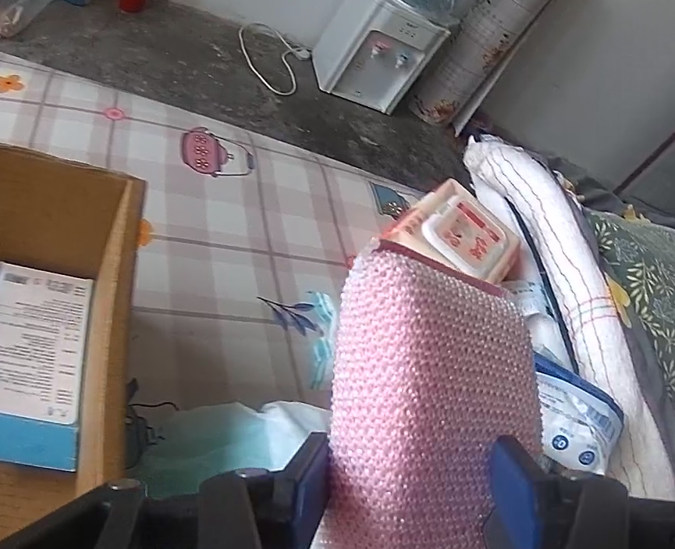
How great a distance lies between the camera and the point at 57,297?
34.3cm

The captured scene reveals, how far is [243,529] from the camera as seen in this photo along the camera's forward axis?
0.271ft

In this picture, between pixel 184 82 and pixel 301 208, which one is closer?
pixel 301 208

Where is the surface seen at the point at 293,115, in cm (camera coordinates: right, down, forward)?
(-12.9, -44.4, 160.9)

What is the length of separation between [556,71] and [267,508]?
7.346 ft

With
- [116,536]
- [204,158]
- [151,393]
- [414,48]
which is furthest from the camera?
[414,48]

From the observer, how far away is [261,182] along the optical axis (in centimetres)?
56.2

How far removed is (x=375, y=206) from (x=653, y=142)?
2.21m

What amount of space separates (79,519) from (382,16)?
1.72m

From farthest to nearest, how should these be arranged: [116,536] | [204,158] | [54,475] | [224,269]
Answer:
[204,158], [224,269], [54,475], [116,536]

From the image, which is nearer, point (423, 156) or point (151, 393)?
point (151, 393)

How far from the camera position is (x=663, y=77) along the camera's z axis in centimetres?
203.9

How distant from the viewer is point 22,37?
1.27 metres

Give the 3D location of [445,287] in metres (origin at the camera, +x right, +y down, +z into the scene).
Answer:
(0.029, 0.003, 0.156)

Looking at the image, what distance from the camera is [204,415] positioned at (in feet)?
1.03

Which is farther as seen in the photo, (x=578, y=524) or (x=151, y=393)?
(x=151, y=393)

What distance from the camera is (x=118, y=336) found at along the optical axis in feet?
0.84

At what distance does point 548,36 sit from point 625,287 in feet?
5.19

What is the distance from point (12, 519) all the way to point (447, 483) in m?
0.26

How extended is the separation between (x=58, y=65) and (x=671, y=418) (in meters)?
1.45

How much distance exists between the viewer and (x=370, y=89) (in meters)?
1.81

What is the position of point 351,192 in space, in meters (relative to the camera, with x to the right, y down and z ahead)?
(0.014, -0.087, 0.624)

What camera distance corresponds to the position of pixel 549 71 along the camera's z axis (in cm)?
201.3
